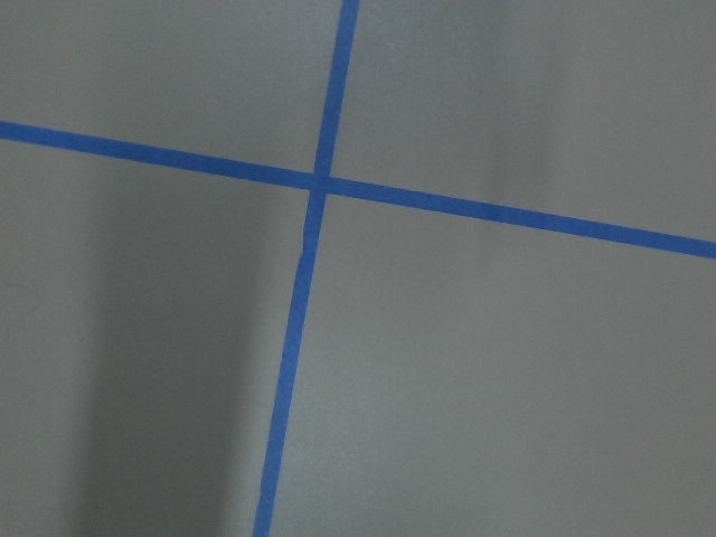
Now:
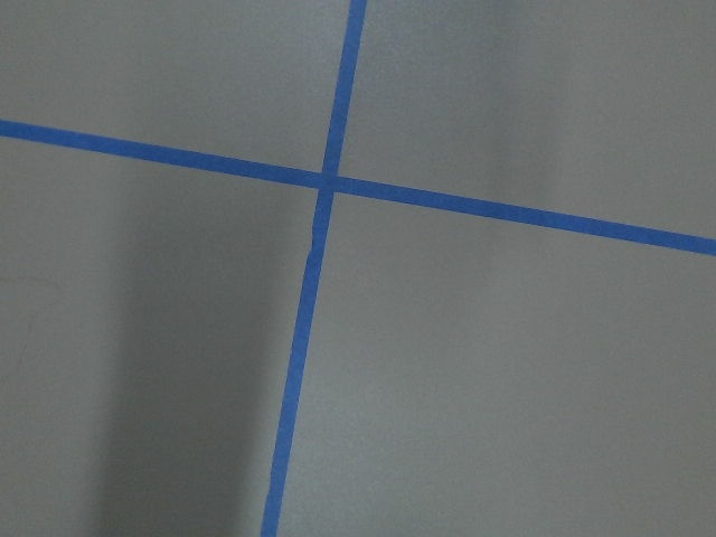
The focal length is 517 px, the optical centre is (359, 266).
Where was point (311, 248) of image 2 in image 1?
[302, 253]
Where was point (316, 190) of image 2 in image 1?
[307, 192]
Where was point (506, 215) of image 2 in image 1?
[505, 218]
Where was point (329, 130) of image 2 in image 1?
[321, 128]
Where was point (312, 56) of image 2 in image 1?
[303, 49]
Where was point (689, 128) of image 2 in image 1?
[695, 128]
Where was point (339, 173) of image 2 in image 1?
[331, 174]
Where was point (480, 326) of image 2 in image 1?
[477, 332]
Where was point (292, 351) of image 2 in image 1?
[283, 359]
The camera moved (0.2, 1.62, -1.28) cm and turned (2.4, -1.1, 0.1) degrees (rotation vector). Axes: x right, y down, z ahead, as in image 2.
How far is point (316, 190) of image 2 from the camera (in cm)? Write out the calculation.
In image 1: (307, 192)
Lens distortion: small
Without the rotation = (307, 192) rotated by (-2.4, 1.1, -0.1) degrees = (317, 214)
Shift in y = 214 − 190 = 24 px
Pixels from centre = 214 − 266 = -52 px
Depth = (focal length × move down − pixels from centre × move ahead) / shift = (517 × 1.62 − (-52) × (-1.28)) / 24 = (837.54 − 66.56) / 24 = 770.98 / 24 = 32.1 cm
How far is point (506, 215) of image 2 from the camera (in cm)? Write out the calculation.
In image 1: (505, 218)
Lens distortion: small
Without the rotation = (505, 218) rotated by (-2.4, 1.1, -0.1) degrees = (515, 239)
Shift in y = 239 − 215 = 24 px
Pixels from centre = 239 − 266 = -27 px
Depth = (focal length × move down − pixels from centre × move ahead) / shift = (517 × 1.62 − (-27) × (-1.28)) / 24 = (837.54 − 34.56) / 24 = 802.98 / 24 = 33.5 cm
